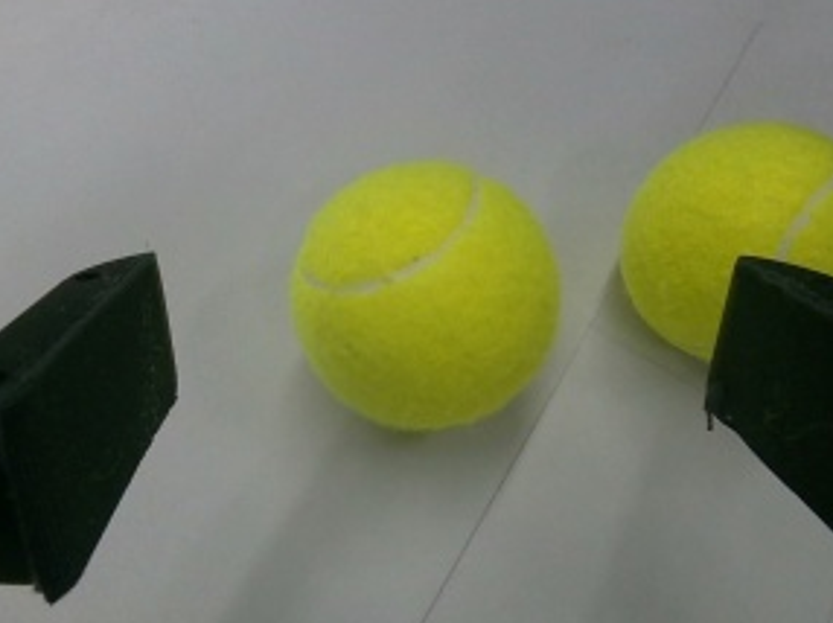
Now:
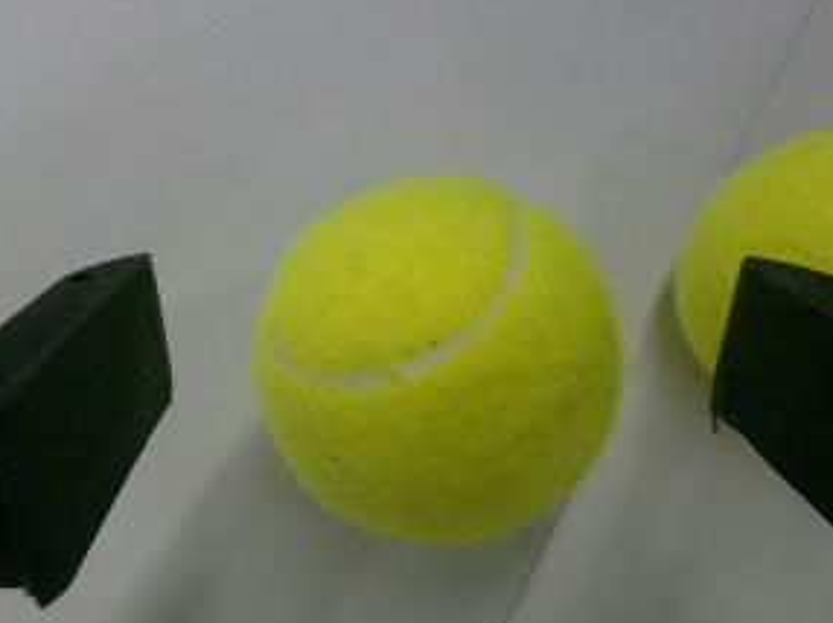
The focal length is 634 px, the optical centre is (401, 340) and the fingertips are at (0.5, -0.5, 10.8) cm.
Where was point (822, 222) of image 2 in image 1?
[709, 190]
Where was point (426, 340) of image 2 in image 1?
[410, 256]
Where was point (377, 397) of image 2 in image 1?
[377, 296]
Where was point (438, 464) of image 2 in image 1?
[420, 343]
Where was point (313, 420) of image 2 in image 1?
[334, 320]
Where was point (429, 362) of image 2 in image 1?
[412, 270]
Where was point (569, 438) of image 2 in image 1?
[513, 330]
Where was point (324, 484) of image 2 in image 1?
[341, 370]
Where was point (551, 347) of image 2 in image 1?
[497, 262]
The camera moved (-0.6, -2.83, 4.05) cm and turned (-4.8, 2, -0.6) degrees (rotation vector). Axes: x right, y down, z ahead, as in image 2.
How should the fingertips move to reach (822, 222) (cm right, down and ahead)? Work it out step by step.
In image 1: (709, 190)
Lens distortion: small
Without the rotation = (709, 190) rotated by (4.8, -2, 0.6) degrees = (691, 139)
Shift in x = 691 - 822 = -131 px
Pixels from centre = 691 - 401 = 290 px
Depth = (focal length * move right - pixels from centre * move ahead) / shift = (634 * (-0.6) - 290 * 4.05) / (-131) = (-380.4 - 1174.5) / (-131) = -1554.9 / (-131) = 11.9 cm
Right of the camera = (x - centre x) * depth / focal length = (822 - 401) * 11.9 / 634 = 7.9 cm
Down from the camera = (y - centre y) * depth / focal length = (222 - 340) * 11.9 / 634 = -2.2 cm
From the fingertips = (right, down, depth) - fingertips = (7.9, -2.2, 11.9) - (0.5, -0.5, 10.8) = (7.4, -1.7, 1.1) cm
Would the fingertips close on that exact spot? no
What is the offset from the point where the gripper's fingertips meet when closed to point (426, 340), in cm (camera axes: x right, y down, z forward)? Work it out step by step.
In image 1: (410, 256)
Lens distortion: small
Without the rotation = (410, 256) rotated by (4.8, -2, 0.6) degrees = (389, 201)
Shift in y = 201 - 340 = -139 px
Pixels from centre = 201 - 340 = -139 px
Depth = (focal length * move down - pixels from centre * move ahead) / shift = (634 * (-2.83) - (-139) * 4.05) / (-139) = (-1794.22 - (-562.95)) / (-139) = -1231.27 / (-139) = 8.9 cm
Right of the camera = (x - centre x) * depth / focal length = (426 - 401) * 8.9 / 634 = 0.4 cm
Down from the camera = (y - centre y) * depth / focal length = (340 - 340) * 8.9 / 634 = 0.0 cm
From the fingertips = (right, down, depth) - fingertips = (0.4, 0.0, 8.9) - (0.5, -0.5, 10.8) = (-0.1, 0.5, -1.9) cm
Would the fingertips close on that exact spot? yes
